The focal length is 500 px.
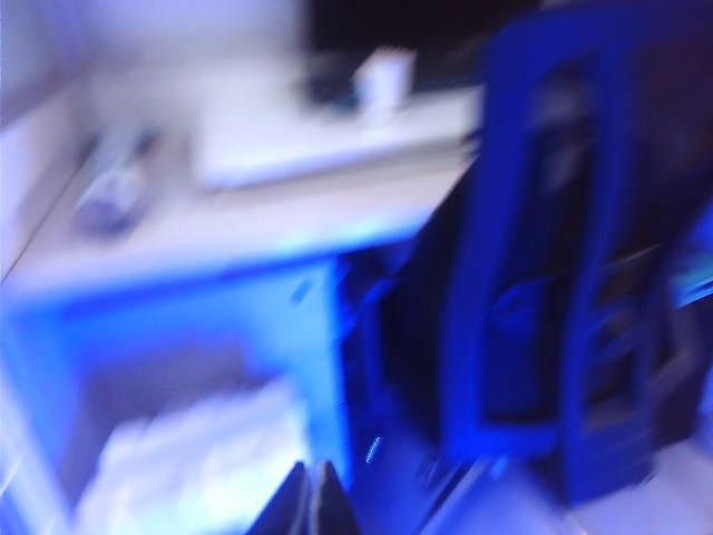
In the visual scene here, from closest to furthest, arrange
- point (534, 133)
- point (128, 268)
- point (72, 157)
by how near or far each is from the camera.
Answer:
1. point (534, 133)
2. point (128, 268)
3. point (72, 157)

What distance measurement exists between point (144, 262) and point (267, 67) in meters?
0.697

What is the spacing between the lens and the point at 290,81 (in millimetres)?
1186

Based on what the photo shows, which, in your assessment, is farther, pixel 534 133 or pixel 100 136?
pixel 100 136

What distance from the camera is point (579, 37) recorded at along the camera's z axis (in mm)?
404

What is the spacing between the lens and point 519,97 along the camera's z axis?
1.408 ft

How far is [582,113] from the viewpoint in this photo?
44.6cm

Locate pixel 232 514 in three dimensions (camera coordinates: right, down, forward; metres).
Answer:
(-0.166, 0.305, 0.631)

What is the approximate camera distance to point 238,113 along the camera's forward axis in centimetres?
100.2

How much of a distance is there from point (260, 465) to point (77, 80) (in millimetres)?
853

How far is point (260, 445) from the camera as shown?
2.181ft

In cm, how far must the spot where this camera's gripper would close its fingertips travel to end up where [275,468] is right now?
58.8

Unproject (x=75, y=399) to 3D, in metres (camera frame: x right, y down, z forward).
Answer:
(-0.415, 0.186, 0.725)

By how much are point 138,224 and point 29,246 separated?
0.133 meters

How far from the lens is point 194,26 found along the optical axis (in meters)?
1.094

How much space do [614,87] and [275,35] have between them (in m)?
0.898

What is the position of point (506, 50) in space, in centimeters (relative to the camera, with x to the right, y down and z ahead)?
(11.4, -17.7, 41.2)

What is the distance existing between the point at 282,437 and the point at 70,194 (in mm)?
495

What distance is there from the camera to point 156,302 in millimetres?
807

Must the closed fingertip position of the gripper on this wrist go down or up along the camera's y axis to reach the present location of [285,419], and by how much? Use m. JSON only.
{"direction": "down", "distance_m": 0.171}

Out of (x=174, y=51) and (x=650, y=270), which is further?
(x=174, y=51)

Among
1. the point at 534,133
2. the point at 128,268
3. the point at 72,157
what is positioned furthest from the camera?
the point at 72,157

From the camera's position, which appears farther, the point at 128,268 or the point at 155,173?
the point at 155,173

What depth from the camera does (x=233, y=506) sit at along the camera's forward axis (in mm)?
630

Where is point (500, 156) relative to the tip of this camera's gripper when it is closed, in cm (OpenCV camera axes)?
(13.1, -13.9, 36.2)

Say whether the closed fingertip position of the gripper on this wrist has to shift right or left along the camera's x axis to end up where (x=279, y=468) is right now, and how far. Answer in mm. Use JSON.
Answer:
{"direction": "left", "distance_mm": 100}

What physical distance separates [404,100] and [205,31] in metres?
0.504
